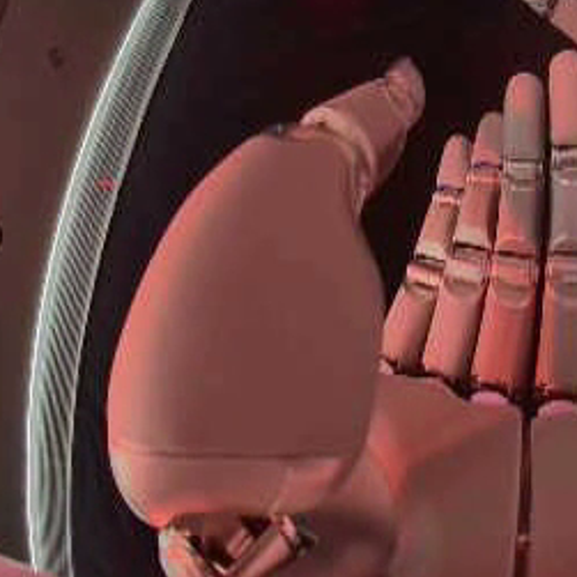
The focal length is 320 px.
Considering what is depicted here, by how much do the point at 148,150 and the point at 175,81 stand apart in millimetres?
252

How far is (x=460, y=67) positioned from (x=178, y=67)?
1121 mm

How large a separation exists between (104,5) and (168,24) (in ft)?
1.04

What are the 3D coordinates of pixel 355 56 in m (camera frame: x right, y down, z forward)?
(0.157, -0.468, 0.677)

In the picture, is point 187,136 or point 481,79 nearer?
point 481,79

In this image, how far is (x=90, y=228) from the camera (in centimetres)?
115.3

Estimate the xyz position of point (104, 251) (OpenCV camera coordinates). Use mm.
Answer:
(-781, -82, 1225)

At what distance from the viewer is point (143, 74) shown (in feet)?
3.89

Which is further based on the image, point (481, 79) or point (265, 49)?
point (265, 49)

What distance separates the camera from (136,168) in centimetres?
117.6

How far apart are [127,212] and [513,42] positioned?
1.34 meters

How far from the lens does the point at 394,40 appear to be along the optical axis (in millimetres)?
618

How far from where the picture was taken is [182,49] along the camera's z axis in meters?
1.16

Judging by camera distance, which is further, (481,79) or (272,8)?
(272,8)

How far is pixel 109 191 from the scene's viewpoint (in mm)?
1181

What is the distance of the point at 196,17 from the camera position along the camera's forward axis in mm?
1156

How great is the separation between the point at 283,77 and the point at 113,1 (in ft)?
3.16

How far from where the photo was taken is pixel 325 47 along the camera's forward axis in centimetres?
73.2

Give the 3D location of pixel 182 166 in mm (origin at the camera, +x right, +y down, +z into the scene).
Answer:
(-366, -308, 998)

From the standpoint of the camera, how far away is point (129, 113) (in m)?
1.18

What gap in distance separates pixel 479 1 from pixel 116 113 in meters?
1.36
